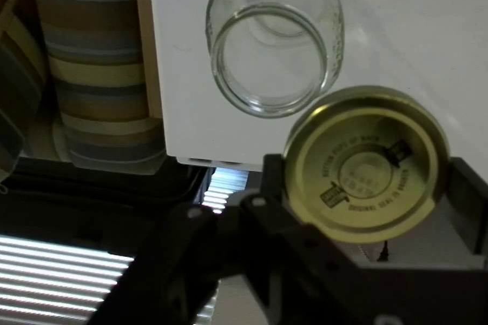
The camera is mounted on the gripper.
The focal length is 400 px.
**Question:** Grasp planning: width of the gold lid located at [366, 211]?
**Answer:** Around 0.062 m

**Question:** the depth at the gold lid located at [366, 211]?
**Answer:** Around 0.158 m

